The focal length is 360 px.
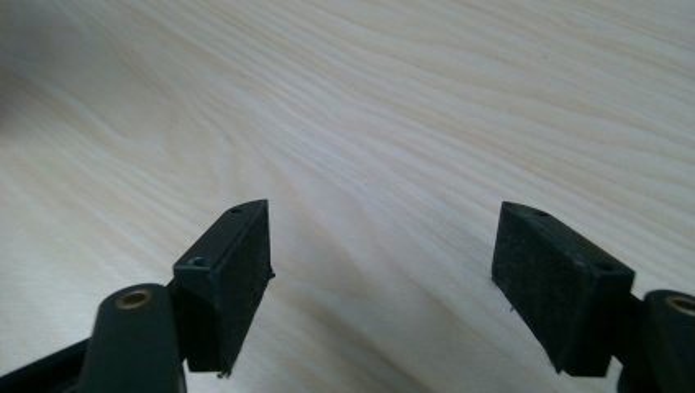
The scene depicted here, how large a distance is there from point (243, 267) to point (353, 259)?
5.9cm

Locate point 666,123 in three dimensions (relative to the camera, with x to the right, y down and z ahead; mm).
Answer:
(143, -33, 158)

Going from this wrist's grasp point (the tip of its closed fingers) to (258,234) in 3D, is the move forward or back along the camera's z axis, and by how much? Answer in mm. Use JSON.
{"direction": "back", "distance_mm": 24}

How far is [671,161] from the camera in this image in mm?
149

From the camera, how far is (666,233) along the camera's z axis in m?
0.135

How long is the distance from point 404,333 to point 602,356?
6.0cm

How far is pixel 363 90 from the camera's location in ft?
0.559

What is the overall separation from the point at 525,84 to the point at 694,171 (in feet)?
0.250

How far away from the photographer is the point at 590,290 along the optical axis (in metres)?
0.066

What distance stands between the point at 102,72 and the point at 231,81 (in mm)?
68

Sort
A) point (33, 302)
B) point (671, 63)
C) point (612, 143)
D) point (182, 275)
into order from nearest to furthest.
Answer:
point (182, 275) → point (33, 302) → point (612, 143) → point (671, 63)

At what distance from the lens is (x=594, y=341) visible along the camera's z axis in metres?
0.069

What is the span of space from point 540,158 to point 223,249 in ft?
0.446

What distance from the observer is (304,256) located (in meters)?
0.133

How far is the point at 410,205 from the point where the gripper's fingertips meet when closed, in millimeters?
34

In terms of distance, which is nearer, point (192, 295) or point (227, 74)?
point (192, 295)

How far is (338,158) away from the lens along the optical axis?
153 millimetres

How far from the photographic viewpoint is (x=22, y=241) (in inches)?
5.40

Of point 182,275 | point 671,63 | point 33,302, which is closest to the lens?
point 182,275

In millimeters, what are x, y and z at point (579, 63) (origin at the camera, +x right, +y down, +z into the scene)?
(116, -67, 176)

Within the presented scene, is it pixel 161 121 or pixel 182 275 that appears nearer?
pixel 182 275

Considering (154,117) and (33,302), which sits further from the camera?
(154,117)

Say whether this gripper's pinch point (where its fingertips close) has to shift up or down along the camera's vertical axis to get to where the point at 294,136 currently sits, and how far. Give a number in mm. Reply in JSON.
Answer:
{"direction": "up", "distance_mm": 33}

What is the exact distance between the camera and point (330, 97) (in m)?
0.169

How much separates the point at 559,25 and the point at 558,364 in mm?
186

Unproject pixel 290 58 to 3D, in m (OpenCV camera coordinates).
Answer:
(-0.029, -0.071, 0.182)

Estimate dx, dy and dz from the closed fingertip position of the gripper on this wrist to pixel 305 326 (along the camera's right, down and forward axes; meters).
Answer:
(-0.023, 0.038, 0.009)
